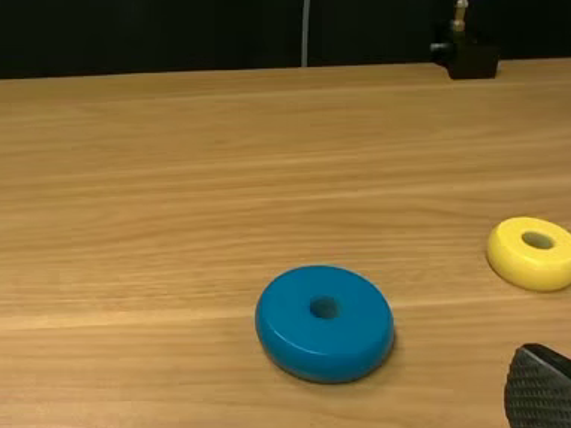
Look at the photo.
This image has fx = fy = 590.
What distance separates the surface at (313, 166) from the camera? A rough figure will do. Approx. 44 cm.
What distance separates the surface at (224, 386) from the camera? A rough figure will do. Approx. 27 cm.
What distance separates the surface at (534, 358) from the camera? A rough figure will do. Approx. 8 cm.
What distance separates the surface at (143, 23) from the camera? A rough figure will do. Approx. 65 cm.
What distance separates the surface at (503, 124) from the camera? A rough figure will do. Approx. 51 cm.
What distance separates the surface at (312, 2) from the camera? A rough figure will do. Approx. 67 cm.
